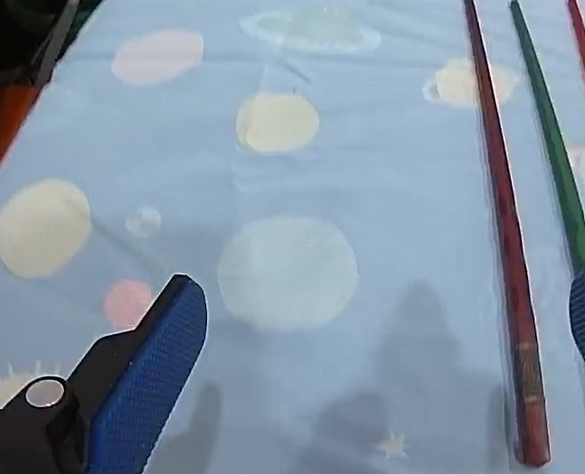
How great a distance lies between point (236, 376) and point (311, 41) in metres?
0.166

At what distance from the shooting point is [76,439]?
0.252 feet

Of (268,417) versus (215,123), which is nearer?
(268,417)

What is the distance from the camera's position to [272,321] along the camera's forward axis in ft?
0.607

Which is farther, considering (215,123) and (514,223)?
(215,123)

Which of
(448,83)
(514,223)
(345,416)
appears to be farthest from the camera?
(448,83)

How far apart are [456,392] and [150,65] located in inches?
8.11

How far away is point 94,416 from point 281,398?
0.320 feet

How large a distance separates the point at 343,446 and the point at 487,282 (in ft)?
0.243

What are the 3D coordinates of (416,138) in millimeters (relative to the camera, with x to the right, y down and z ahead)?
(50, -40, 219)

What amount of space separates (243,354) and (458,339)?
0.227 ft

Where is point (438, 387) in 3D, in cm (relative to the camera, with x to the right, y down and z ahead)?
(4.3, 4.8, 16.5)

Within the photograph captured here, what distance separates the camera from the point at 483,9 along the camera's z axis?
261mm

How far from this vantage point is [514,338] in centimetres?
16.9

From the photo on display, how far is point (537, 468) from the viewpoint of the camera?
0.146 metres

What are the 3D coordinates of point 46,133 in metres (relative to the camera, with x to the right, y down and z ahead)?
(-0.120, -0.044, 0.246)

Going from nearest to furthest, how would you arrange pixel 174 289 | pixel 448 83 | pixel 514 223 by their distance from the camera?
pixel 174 289
pixel 514 223
pixel 448 83

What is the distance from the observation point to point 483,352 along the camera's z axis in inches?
6.66

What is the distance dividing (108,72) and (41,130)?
4.6 centimetres

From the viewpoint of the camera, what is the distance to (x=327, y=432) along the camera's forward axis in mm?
163

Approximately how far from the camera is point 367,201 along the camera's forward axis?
206 millimetres

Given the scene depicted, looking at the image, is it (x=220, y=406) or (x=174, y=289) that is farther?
(x=220, y=406)

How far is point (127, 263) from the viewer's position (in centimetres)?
20.3
